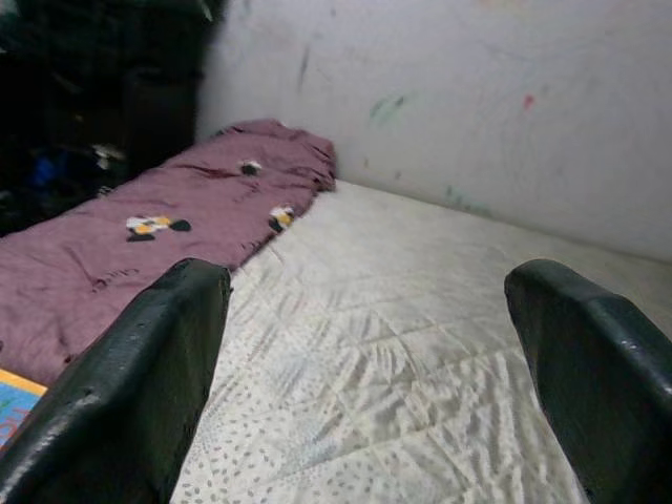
In camera coordinates, the point at 263,248 has a depth of 94.8 cm.
From the camera's viewpoint, the farther of the point at 229,410 and the point at 312,170 is the point at 312,170.
The z-distance from the camera to the point at 125,247 is 83.6 cm.
The photo places the point at 397,272 at a depth of 95.9 cm.
Along the camera's viewing axis, the point at 213,404 is 55.7 cm out.
The depth of the point at 461,386 is 67.1 cm.
